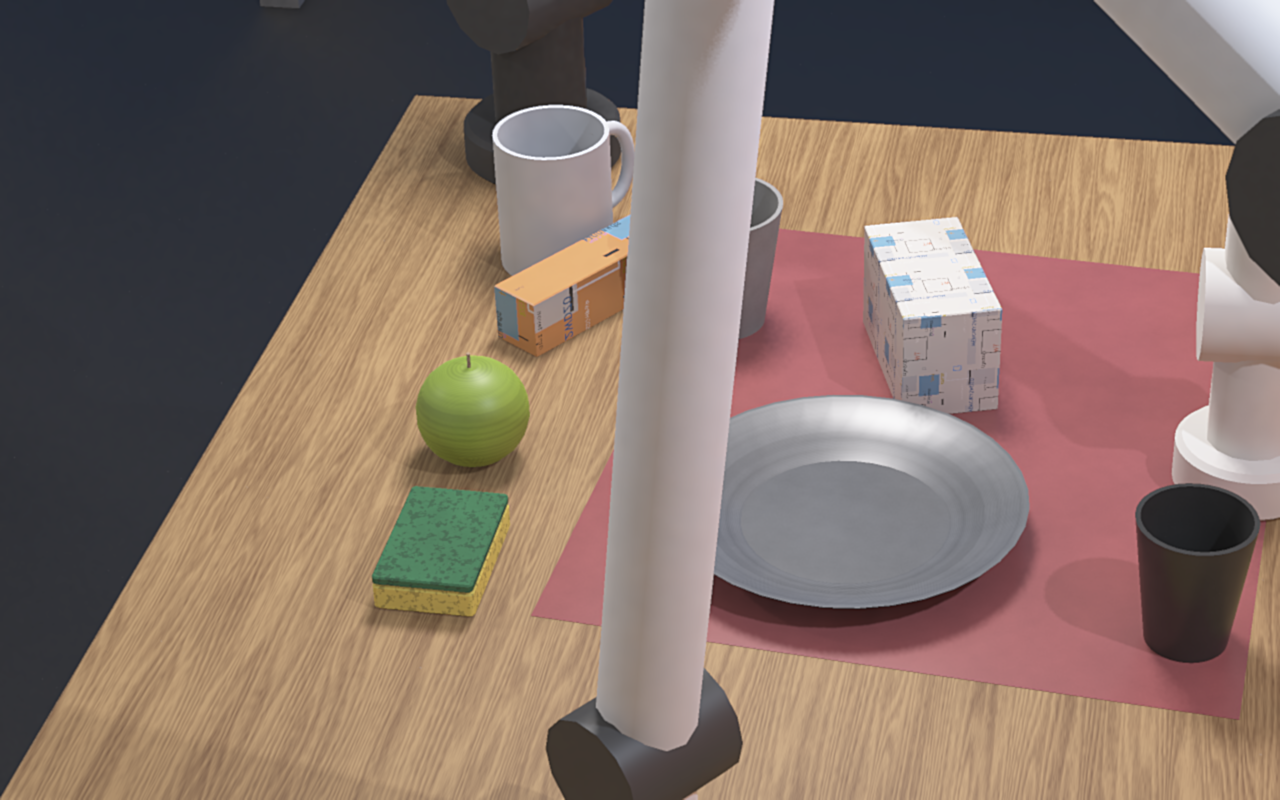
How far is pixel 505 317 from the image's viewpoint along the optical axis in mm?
1827

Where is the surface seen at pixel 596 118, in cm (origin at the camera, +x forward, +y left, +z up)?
(189.6, 3.1, 20.2)

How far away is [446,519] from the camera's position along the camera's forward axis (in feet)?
5.327

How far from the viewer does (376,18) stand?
4.155m

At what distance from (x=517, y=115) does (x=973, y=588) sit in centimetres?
53.4

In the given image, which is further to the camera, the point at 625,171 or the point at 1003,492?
the point at 625,171

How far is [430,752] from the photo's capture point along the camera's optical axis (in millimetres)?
1480

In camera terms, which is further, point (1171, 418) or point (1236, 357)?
point (1171, 418)

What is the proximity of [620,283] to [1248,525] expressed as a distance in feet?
1.729

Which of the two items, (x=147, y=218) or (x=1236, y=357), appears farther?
(x=147, y=218)

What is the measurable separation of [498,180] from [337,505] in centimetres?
31.5

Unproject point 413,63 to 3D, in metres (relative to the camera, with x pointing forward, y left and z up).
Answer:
(4.016, 0.345, 0.512)

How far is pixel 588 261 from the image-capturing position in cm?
184.3

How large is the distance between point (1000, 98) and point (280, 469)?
231.8 centimetres

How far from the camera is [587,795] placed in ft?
4.305

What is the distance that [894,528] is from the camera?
1.634 metres

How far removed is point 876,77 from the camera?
3.924m
